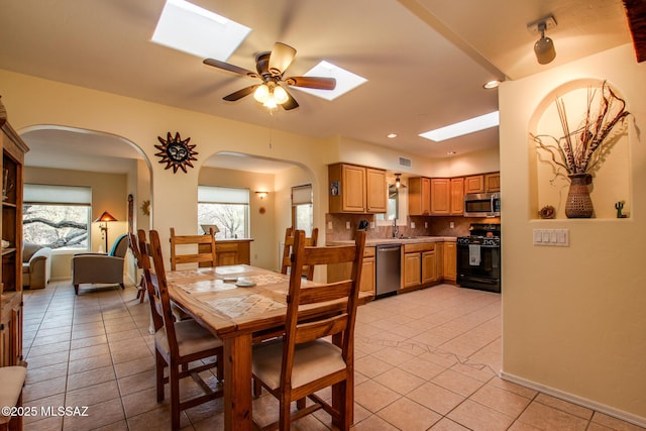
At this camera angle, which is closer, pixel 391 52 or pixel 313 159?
pixel 391 52

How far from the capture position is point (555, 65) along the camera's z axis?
81.9 inches

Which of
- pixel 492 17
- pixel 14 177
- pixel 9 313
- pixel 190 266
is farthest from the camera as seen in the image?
pixel 190 266

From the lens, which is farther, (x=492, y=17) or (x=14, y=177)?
(x=14, y=177)

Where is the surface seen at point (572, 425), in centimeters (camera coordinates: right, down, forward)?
(148, 124, 177)

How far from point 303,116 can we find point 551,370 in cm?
344

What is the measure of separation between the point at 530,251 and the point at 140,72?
140 inches

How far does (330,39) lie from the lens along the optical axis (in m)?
2.20

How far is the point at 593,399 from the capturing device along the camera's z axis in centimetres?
193

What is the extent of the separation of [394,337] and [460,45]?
8.93 ft

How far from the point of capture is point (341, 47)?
7.56 feet

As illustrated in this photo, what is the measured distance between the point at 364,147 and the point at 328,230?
5.00ft

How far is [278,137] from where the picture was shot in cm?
438

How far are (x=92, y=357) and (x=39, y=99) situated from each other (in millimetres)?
2421

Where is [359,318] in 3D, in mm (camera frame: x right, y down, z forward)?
(468, 1309, 3793)

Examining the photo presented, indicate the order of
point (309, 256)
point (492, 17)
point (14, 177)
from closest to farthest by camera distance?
1. point (309, 256)
2. point (492, 17)
3. point (14, 177)

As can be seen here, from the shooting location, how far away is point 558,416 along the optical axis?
185 centimetres

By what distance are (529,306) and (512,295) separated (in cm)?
13

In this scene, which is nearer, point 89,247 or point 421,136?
point 421,136

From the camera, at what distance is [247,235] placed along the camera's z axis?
7.52 m

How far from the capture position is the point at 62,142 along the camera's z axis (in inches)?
181

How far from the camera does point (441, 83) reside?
2.87m

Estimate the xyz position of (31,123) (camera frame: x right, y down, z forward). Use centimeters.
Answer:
(-265, -84, 272)
